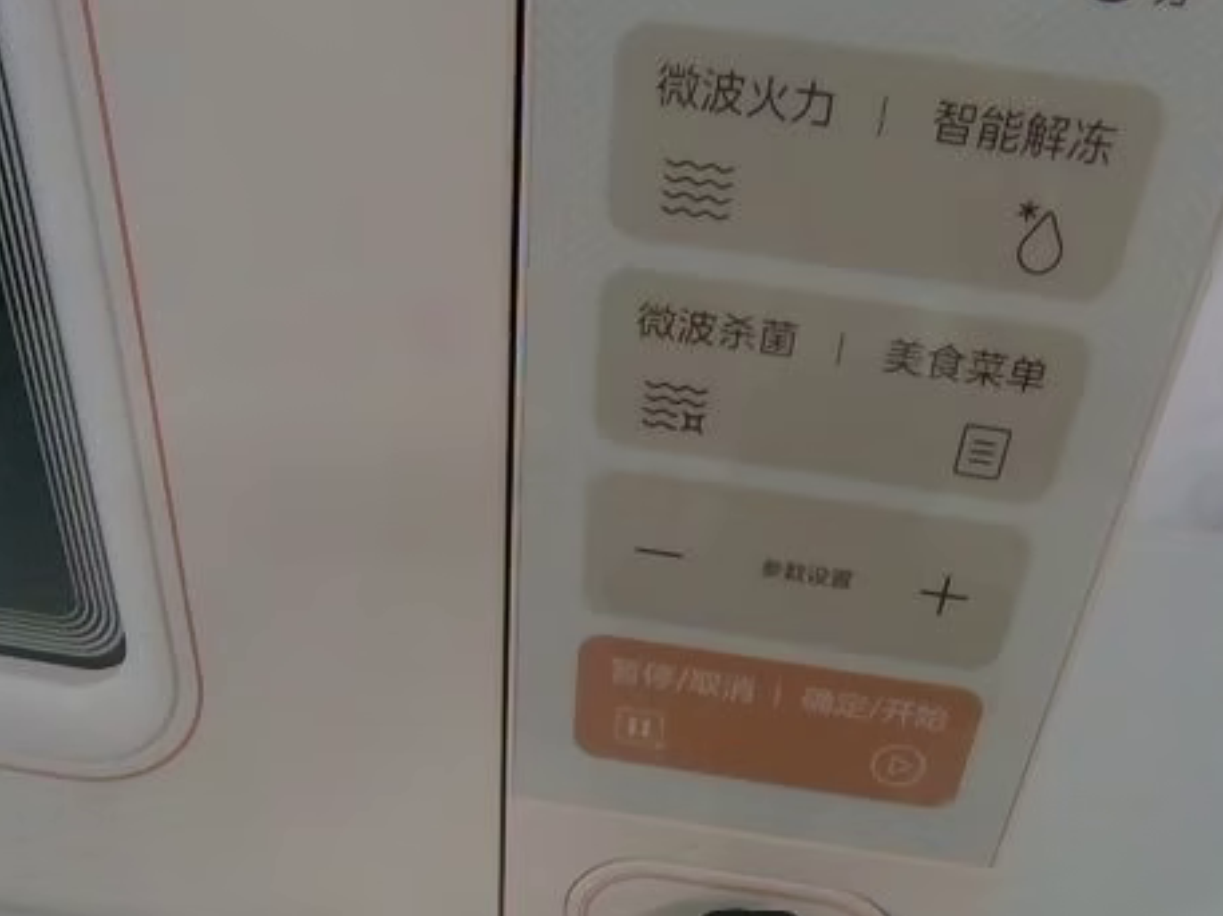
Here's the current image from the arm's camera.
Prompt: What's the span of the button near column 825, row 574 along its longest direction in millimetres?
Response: 58

